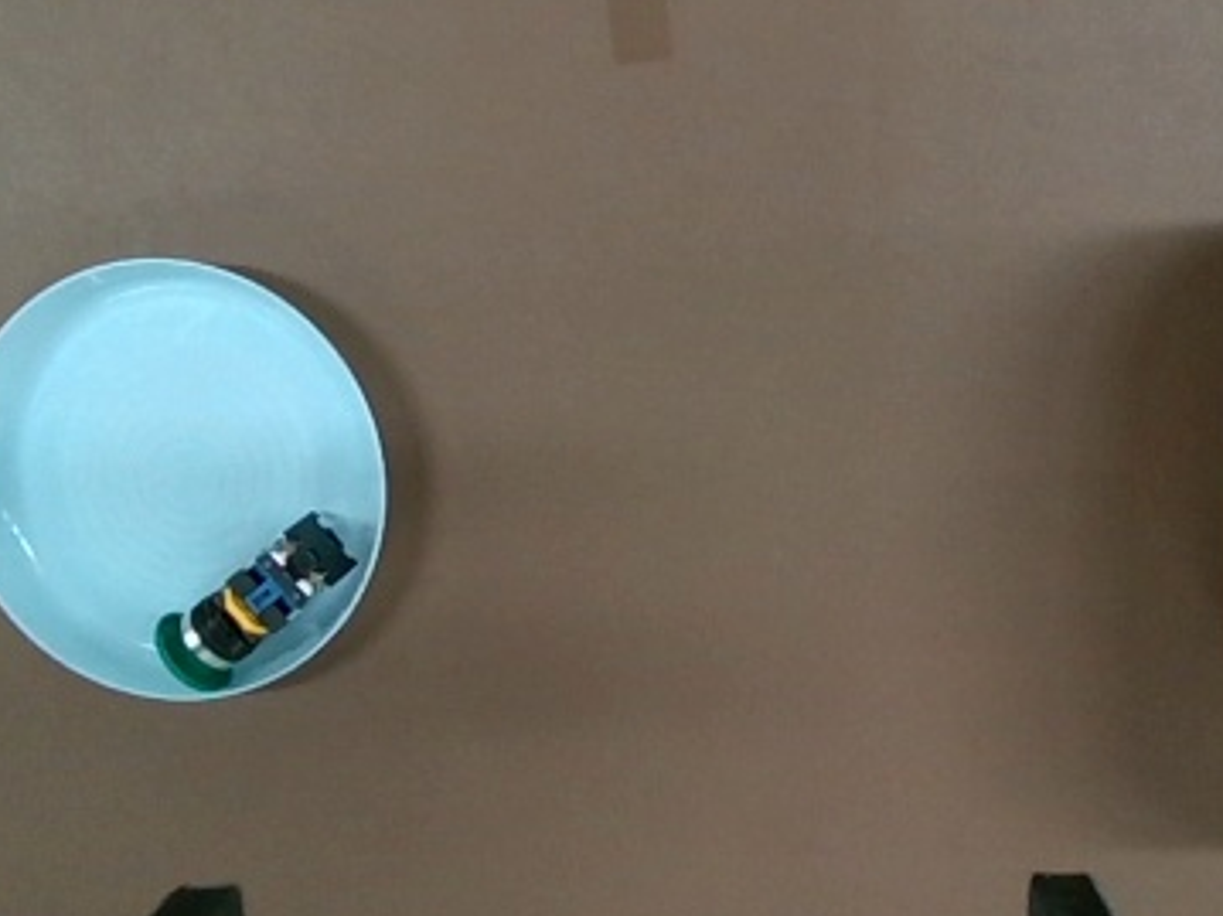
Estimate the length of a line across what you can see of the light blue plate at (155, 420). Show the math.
Real size ~ 18.3 cm
Opposite edges: (75, 668), (264, 290)
Apparent size = sqrt((264 - 75)**2 + (668 - 290)**2) = 423 px
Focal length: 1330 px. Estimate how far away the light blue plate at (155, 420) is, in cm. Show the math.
Distance = focal length * real size / apparent size = 1330 * 18.3 / 423 = 57.5 cm
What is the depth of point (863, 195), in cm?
52.0
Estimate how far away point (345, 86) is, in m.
0.531
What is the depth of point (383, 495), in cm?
53.2
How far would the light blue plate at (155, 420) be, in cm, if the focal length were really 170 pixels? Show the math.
Distance = focal length * real size / apparent size = 170 * 18.3 / 423 = 7.4 cm
